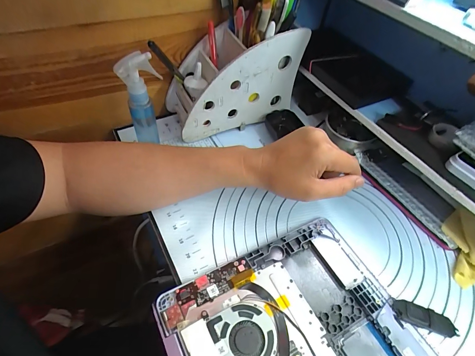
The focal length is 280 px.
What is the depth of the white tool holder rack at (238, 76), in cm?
41.1
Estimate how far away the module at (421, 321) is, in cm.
28.2
